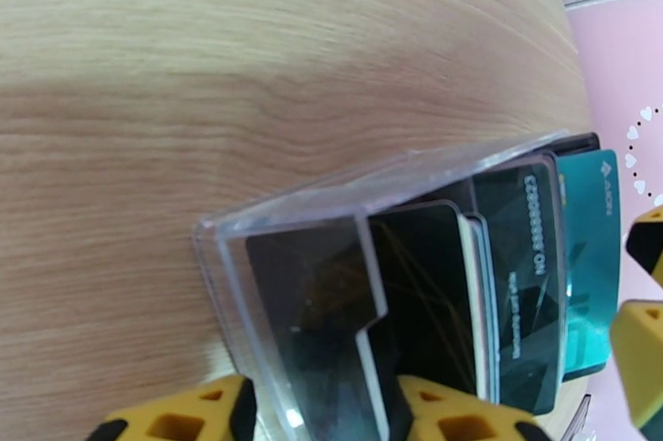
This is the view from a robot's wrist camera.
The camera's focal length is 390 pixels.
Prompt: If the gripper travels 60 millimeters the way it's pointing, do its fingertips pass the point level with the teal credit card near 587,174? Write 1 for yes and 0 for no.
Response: 1

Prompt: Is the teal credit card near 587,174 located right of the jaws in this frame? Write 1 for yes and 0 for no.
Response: 1

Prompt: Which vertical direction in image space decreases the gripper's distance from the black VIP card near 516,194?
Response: up

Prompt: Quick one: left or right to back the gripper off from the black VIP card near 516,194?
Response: left

